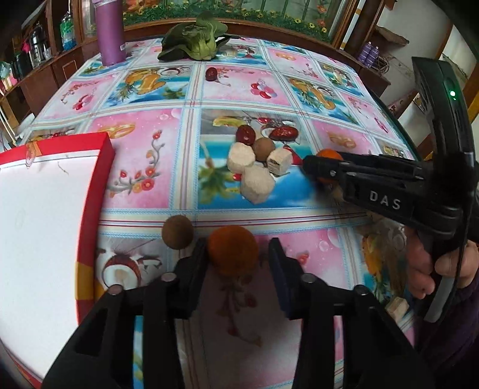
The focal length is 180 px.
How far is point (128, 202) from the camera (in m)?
0.131
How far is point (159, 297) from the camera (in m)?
0.063
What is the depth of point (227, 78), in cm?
24.3
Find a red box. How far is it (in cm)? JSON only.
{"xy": [99, 167], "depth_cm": 11.5}
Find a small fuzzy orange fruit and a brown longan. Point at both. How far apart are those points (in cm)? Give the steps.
Small fuzzy orange fruit: pixel (233, 250), depth ~ 10.5 cm
Brown longan: pixel (177, 232), depth ~ 11.1 cm
Offset across the image ~ 3.7 cm
Depth offset = 11.1 - 10.5 = 0.6 cm
Total distance = sqrt(offset across the image**2 + depth offset**2) = sqrt(3.7**2 + 0.6**2) = 3.7 cm
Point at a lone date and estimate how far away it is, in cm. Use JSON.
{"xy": [211, 74], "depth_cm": 22.4}
